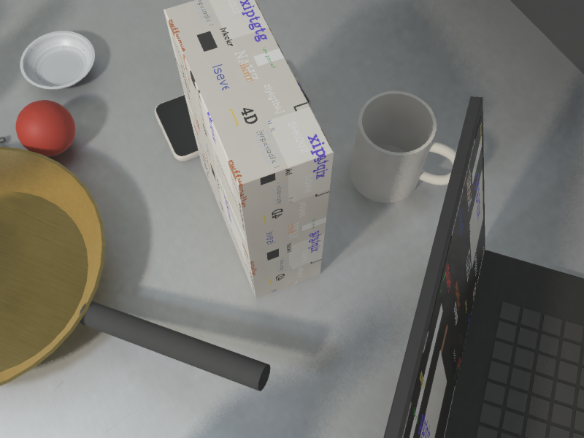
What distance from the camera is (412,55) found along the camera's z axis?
71.8 centimetres

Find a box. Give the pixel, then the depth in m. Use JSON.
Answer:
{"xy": [254, 139], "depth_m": 0.409}

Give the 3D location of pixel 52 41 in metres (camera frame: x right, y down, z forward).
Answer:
(-0.271, -0.201, 0.712)

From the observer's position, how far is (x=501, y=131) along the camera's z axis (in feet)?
2.21

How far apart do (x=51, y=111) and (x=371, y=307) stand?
36.4cm

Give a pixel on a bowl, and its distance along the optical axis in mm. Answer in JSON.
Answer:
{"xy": [57, 60], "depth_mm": 710}

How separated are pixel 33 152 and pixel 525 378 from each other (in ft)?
1.64

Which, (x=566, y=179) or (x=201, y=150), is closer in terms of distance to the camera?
(x=201, y=150)

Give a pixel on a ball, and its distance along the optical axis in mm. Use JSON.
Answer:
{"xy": [45, 128], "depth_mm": 614}

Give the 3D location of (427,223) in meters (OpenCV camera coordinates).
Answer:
(0.134, 0.004, 0.625)

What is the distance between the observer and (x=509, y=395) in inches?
21.21

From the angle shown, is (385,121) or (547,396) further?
(385,121)

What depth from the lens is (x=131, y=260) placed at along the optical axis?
607mm

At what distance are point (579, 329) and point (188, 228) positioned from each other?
374 mm

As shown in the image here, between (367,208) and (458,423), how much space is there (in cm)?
21.9

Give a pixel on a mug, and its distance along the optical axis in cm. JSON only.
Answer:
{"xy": [396, 133], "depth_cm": 63.9}

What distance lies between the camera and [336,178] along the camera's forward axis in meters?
0.65

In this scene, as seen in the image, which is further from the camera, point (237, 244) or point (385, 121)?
point (385, 121)

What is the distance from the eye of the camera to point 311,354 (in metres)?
0.57

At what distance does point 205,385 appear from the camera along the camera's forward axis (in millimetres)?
555

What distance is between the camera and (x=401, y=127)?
627mm
